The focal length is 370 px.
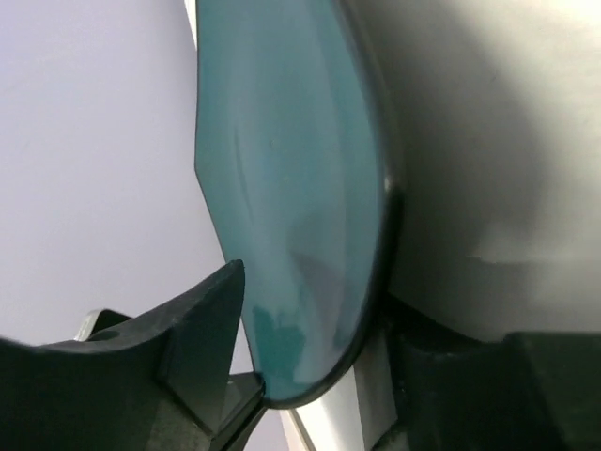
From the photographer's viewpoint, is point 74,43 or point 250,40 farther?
point 74,43

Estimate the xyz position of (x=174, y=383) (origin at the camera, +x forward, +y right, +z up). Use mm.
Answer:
(76, -28, -33)

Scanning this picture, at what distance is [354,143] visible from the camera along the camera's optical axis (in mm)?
101

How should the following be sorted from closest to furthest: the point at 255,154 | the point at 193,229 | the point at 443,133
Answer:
the point at 443,133 < the point at 255,154 < the point at 193,229

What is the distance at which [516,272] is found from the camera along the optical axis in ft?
0.219

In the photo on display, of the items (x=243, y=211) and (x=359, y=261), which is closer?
(x=359, y=261)

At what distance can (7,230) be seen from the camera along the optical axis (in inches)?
14.86

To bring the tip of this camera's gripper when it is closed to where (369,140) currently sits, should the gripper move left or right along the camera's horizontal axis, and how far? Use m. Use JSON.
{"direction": "right", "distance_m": 0.021}

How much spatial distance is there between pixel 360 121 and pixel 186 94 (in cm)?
36.1

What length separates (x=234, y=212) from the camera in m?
0.225

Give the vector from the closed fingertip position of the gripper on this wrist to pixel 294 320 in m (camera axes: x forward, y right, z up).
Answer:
(0.013, -0.001, -0.024)

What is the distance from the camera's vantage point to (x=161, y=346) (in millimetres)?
70

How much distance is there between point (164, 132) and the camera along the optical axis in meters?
0.408

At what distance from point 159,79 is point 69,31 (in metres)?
0.087

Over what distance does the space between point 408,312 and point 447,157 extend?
0.039 m

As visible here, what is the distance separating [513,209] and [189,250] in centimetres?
43.1

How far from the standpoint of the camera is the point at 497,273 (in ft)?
0.234

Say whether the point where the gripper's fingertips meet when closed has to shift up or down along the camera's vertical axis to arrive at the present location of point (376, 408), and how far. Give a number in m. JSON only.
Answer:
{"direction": "down", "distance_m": 0.026}

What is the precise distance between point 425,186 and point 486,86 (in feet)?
0.095

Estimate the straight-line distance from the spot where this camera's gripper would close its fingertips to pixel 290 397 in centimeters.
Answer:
5.6

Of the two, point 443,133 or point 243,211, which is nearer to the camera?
point 443,133

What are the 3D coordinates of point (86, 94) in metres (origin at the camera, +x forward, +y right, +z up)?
(0.371, -0.225, 0.131)

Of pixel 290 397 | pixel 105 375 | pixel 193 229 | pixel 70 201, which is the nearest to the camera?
pixel 105 375

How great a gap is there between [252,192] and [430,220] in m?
0.123

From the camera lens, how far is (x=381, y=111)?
84 mm

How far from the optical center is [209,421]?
10.2 centimetres

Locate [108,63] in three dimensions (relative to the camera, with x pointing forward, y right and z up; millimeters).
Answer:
(370, -203, 162)
